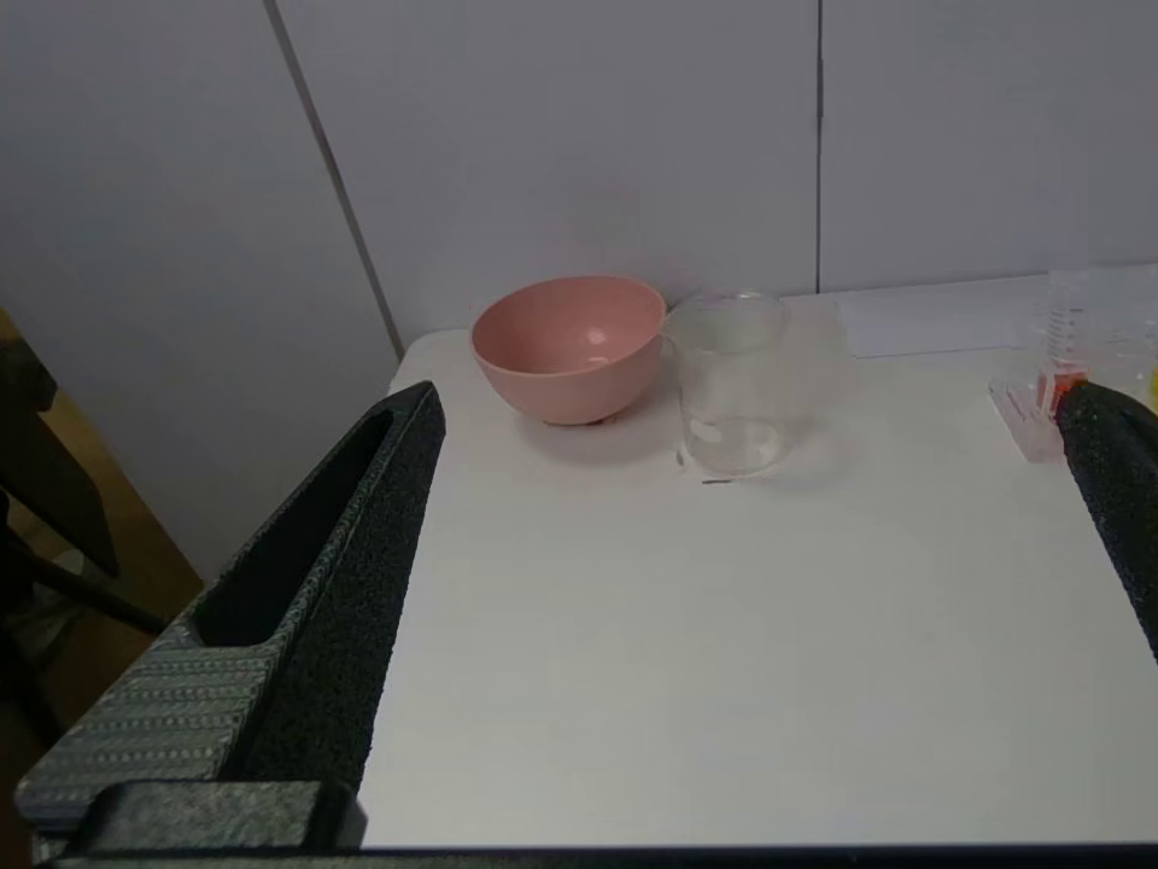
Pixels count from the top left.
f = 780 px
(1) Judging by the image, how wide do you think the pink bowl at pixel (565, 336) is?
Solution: Roughly 0.137 m.
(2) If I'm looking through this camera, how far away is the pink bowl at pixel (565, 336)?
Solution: Approximately 0.642 m.
